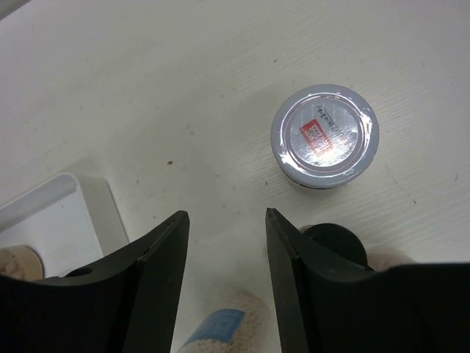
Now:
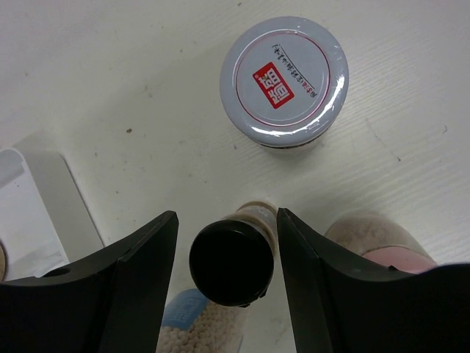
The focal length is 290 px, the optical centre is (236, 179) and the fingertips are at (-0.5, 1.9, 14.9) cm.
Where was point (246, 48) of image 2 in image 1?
[294, 106]
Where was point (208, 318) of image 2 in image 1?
[243, 334]
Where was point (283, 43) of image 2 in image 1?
[326, 104]
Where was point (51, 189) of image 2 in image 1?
[98, 210]
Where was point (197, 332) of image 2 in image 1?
[237, 345]
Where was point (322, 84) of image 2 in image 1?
[357, 140]
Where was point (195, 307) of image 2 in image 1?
[231, 324]
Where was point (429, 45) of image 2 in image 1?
[441, 105]
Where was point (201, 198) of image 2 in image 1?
[233, 227]
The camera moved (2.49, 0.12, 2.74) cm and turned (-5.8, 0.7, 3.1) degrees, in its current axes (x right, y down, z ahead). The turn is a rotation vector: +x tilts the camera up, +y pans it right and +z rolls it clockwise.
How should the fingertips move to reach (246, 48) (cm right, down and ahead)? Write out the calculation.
Same point in image 1: (294, 106)
Lens distortion: small
Corrected for the turn = (294, 106) rotated by (5.8, -0.7, -3.1) degrees = (287, 71)
Shift in x = 287 - 246 = 41 px
Pixels from centre = 287 - 236 = 51 px
Depth = (focal length * move right - pixels from centre * move ahead) / shift = (290 * 2.49 - 51 * 2.74) / 41 = (722.1 - 139.74) / 41 = 582.36 / 41 = 14.2 cm
Right of the camera = (x - centre x) * depth / focal length = (246 - 236) * 14.2 / 290 = 0.5 cm
Down from the camera = (y - centre y) * depth / focal length = (48 - 179) * 14.2 / 290 = -6.4 cm
From the fingertips = (right, down, depth) - fingertips = (0.5, -6.4, 14.2) - (-0.5, 1.9, 14.9) = (1.0, -8.3, -0.7) cm
Would the fingertips close on that exact spot? no
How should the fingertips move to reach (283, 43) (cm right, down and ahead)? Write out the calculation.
Same point in image 1: (326, 104)
Lens distortion: small
Corrected for the turn = (326, 104) rotated by (5.8, -0.7, -3.1) degrees = (320, 67)
Shift in x = 320 - 283 = 37 px
Pixels from centre = 320 - 236 = 84 px
Depth = (focal length * move right - pixels from centre * move ahead) / shift = (290 * 2.49 - 84 * 2.74) / 37 = (722.1 - 230.16) / 37 = 491.94 / 37 = 13.3 cm
Right of the camera = (x - centre x) * depth / focal length = (283 - 236) * 13.3 / 290 = 2.2 cm
Down from the camera = (y - centre y) * depth / focal length = (43 - 179) * 13.3 / 290 = -6.2 cm
From the fingertips = (right, down, depth) - fingertips = (2.2, -6.2, 13.3) - (-0.5, 1.9, 14.9) = (2.7, -8.1, -1.6) cm
Would the fingertips close on that exact spot? no
